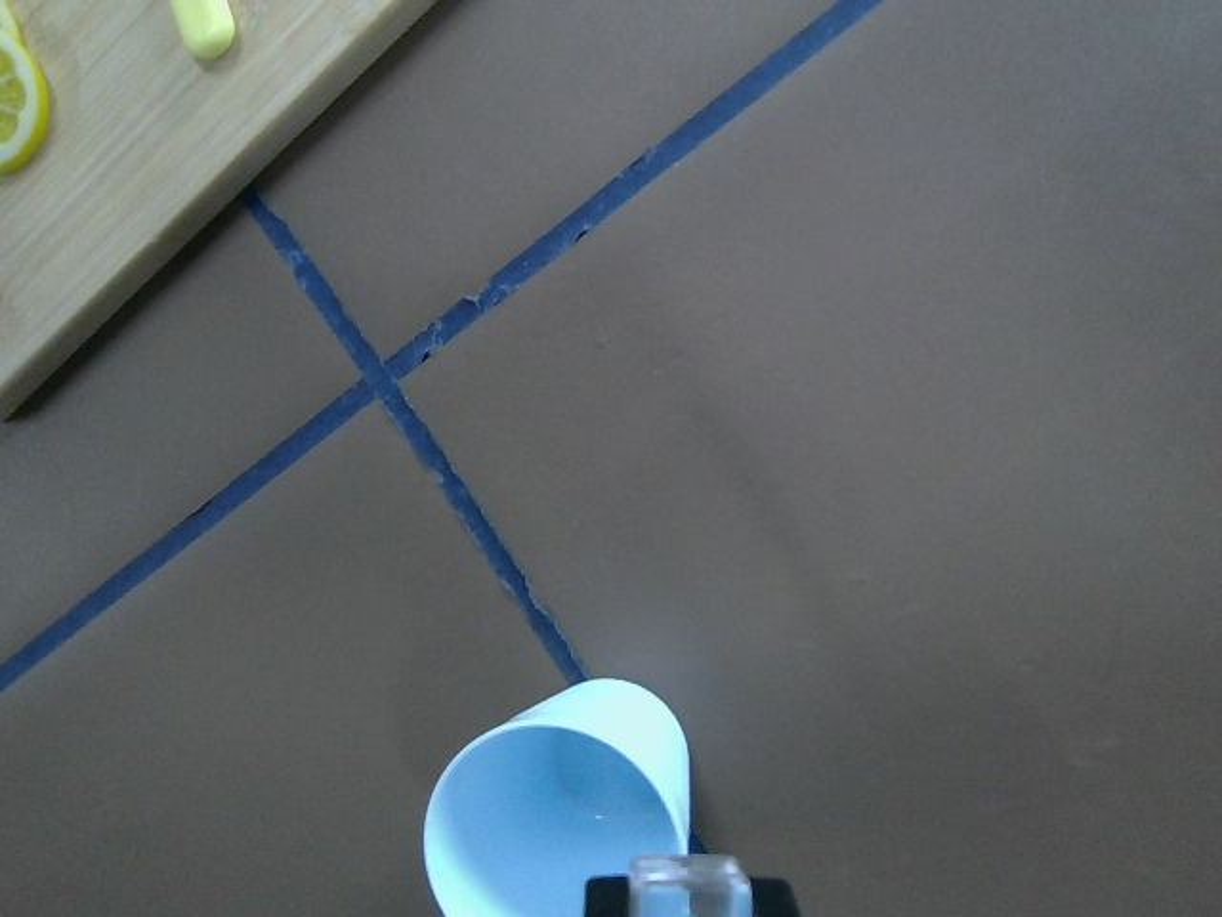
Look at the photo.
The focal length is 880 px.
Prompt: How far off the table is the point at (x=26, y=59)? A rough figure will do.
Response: Measured up from the table, the point at (x=26, y=59) is at 23 mm.

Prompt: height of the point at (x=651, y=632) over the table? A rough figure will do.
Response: Relative to the table, the height of the point at (x=651, y=632) is 0 mm.

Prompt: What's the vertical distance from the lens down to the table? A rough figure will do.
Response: The camera is 320 mm above the table.

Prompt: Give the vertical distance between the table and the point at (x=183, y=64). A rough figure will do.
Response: The point at (x=183, y=64) is 16 mm above the table.

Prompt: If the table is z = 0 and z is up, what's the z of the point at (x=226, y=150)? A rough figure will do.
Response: Relative to the table, the height of the point at (x=226, y=150) is 15 mm.

